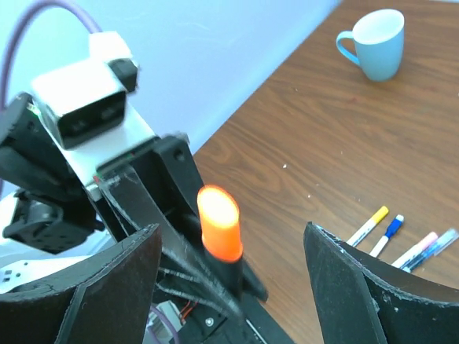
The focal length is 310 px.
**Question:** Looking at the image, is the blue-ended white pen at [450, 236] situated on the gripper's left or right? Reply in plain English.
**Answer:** To reach the blue-ended white pen at [450, 236], the hand has to go right.

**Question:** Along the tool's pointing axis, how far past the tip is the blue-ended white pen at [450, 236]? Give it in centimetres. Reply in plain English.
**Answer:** For the fingertips to be even with the blue-ended white pen at [450, 236], the arm must advance 14.4 cm.

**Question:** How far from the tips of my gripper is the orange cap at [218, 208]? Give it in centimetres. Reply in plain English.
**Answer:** Measured at the fingertips, my distance to the orange cap at [218, 208] is 1.2 cm.

